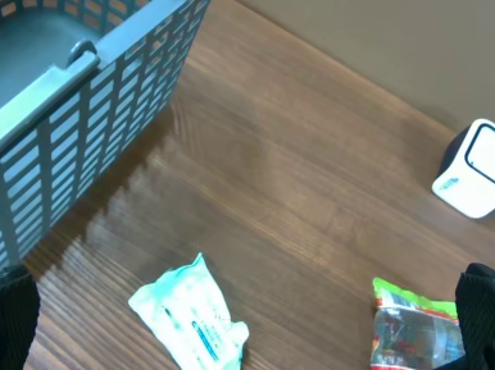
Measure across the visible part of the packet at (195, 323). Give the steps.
Real span: about 6.8 cm
Opposite edges: (163, 344), (226, 305)
Span in the image = sqrt((226 - 163)^2 + (344 - 305)^2) = 74 px
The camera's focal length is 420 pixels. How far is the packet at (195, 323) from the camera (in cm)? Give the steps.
Distance from the camera = focal length * real span / span in the image = 420 * 6.8 / 74 = 38.6 cm
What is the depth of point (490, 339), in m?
0.08
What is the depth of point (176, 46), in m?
0.38
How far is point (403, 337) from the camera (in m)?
0.48
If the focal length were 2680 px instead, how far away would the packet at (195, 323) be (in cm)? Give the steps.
Distance from the camera = focal length * real span / span in the image = 2680 * 6.8 / 74 = 246.3 cm
